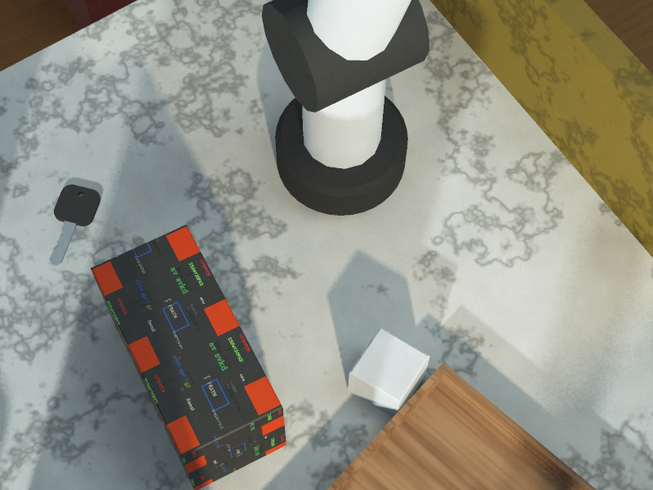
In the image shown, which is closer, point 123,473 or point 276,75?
point 123,473

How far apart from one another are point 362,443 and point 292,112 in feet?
0.72

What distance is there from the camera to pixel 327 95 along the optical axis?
25.72 inches

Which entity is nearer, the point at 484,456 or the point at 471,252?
the point at 484,456

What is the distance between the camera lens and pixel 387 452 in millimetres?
717

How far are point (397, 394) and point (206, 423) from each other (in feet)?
0.39

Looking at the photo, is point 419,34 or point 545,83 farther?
point 545,83

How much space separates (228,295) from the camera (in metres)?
0.76

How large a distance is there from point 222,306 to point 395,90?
235 mm

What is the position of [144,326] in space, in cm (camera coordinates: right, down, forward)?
(-10.3, 4.6, 67.3)

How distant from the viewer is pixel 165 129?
81.6cm

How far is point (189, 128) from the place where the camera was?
81.7cm

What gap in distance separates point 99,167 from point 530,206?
0.29 m

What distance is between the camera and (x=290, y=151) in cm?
76.9

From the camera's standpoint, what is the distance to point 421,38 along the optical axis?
25.93 inches

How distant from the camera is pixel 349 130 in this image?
722 mm

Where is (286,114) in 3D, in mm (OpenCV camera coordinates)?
(-26, -85, 781)

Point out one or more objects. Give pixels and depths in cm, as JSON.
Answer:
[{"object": "key", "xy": [73, 216], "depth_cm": 78.4}]
